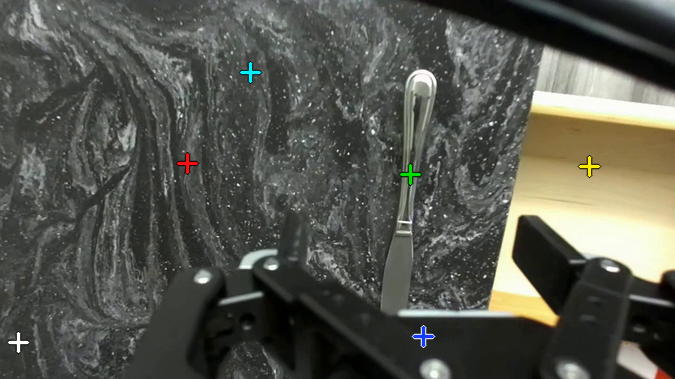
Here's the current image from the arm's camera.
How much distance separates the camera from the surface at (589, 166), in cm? Maybe 41 cm.
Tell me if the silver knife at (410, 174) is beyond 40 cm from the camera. no
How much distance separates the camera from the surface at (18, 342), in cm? The depth is 35 cm.
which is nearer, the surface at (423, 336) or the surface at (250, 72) Pretty sure it's the surface at (423, 336).
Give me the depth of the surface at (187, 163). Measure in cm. Depth: 30 cm.
